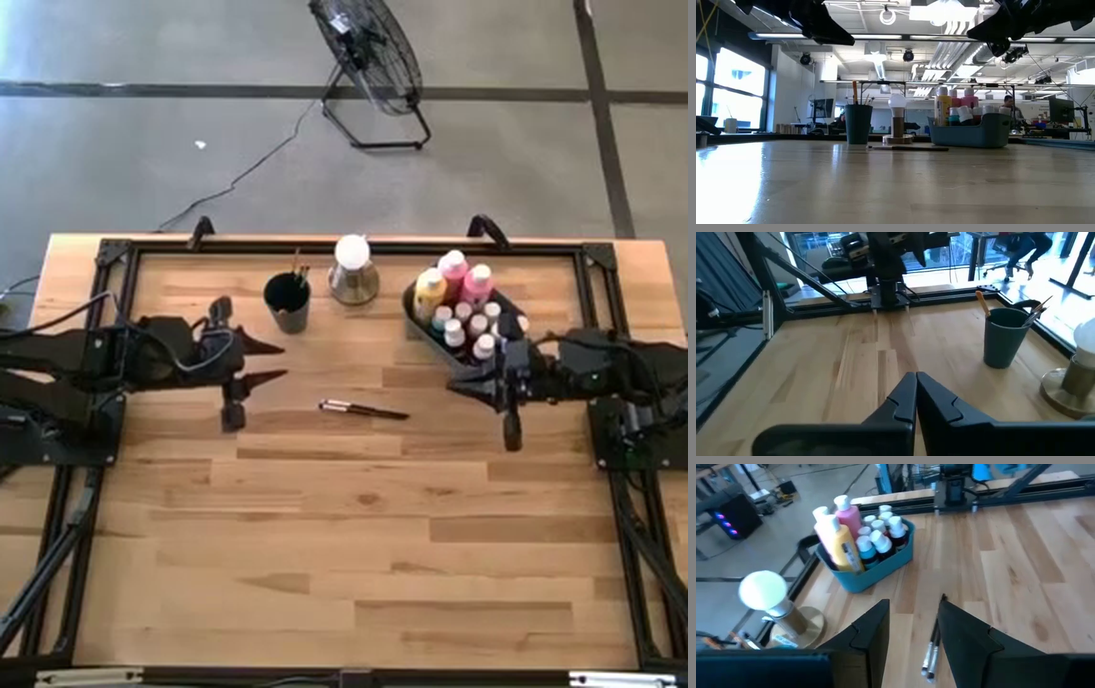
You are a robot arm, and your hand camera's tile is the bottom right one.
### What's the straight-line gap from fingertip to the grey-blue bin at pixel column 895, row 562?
about 33 cm

